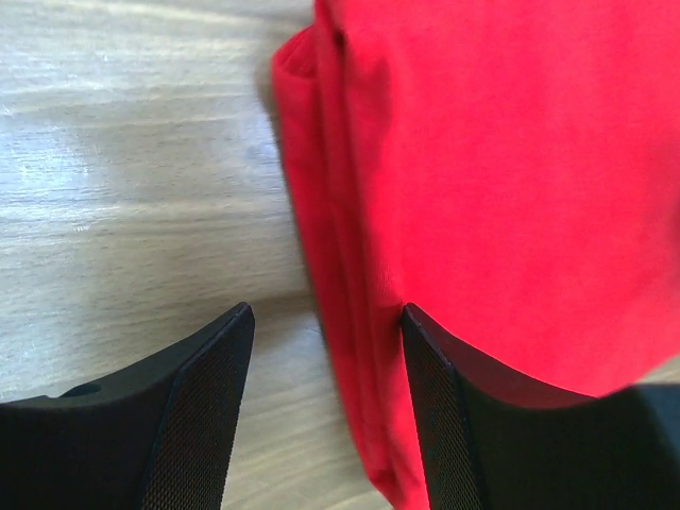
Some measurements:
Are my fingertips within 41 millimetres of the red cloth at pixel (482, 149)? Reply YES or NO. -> NO
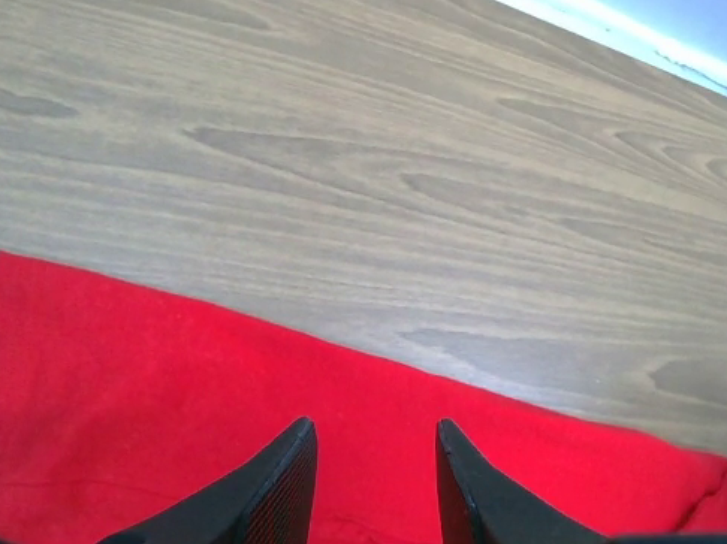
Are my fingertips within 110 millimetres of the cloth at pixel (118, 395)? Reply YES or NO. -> NO
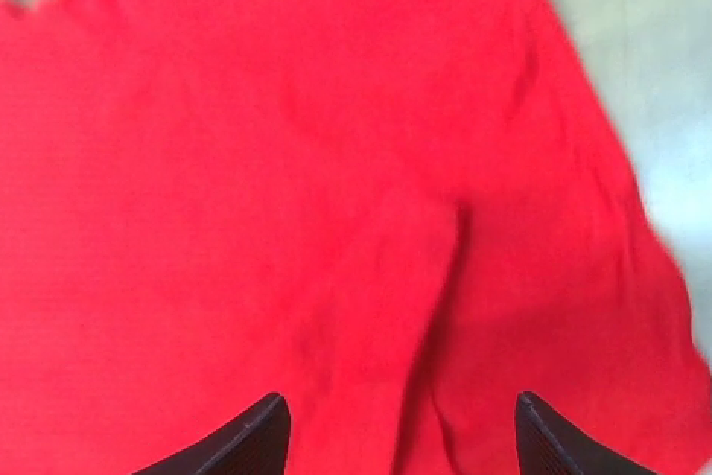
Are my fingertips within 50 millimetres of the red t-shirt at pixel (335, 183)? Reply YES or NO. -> NO
